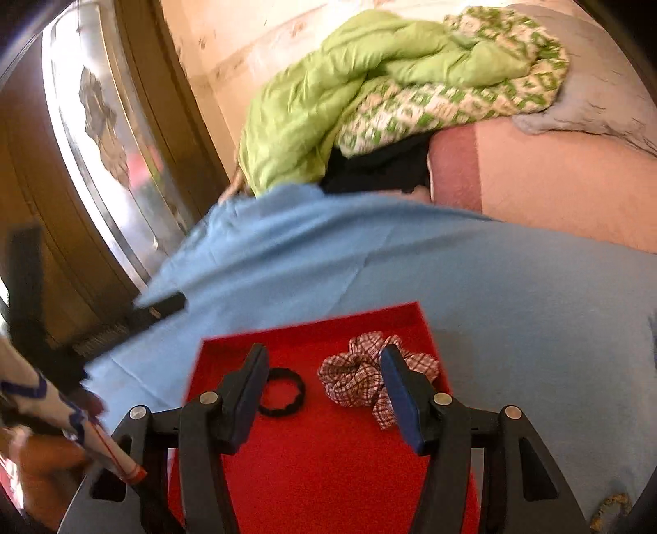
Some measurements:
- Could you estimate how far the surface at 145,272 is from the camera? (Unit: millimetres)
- 776 millimetres or so.
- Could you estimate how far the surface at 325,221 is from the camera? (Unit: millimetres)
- 416 millimetres or so.
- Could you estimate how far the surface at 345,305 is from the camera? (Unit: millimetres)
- 302 millimetres or so.
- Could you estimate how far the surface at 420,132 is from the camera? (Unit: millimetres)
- 396 millimetres or so.
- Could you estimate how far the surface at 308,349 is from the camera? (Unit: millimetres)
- 257 millimetres or so.
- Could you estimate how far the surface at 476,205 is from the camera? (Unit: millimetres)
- 388 millimetres or so.
